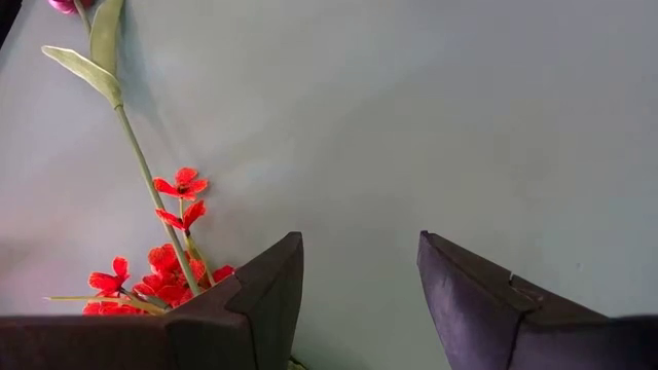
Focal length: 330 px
Q: If the camera image were accidentally flipped horizontally twice, which side of the gripper would the broad green leaf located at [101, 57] be on, left or right?
Options: left | right
A: left
Q: On a centred gripper, which side is a bumper pad against the broad green leaf least needed, left or right?
Options: right | left
A: right
